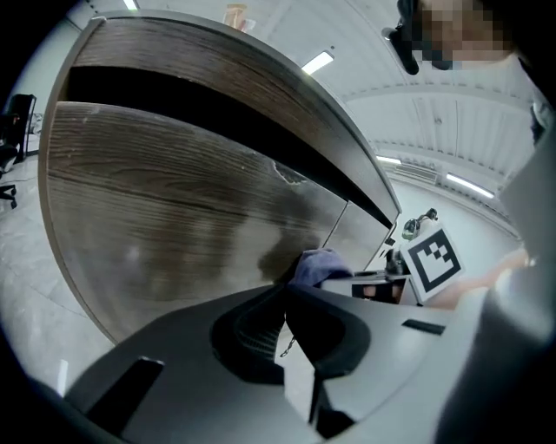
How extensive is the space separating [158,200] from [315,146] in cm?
15.4

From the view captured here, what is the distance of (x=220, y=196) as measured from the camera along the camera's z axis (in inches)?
4.22

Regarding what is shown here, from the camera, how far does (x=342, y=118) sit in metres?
0.122

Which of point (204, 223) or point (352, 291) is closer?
point (204, 223)

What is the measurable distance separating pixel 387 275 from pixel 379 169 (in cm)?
18.2

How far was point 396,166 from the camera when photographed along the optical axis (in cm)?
307.5

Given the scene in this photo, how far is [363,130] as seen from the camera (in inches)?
107.50

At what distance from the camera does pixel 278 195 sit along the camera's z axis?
0.135 metres

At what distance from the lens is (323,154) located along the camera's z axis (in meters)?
0.134

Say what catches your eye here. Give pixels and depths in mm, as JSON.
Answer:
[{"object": "cloth", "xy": [321, 264], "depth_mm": 170}]

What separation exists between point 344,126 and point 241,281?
238 millimetres

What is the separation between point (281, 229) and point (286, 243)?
0.025 m

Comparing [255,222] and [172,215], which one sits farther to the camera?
[255,222]

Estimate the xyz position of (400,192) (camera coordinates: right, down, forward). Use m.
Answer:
(3.771, -0.901, 3.243)

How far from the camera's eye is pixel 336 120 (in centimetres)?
12.1

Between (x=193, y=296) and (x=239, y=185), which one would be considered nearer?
(x=239, y=185)

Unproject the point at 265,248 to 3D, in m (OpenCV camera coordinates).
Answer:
(-0.018, 0.033, 0.160)

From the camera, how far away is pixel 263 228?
0.145 metres
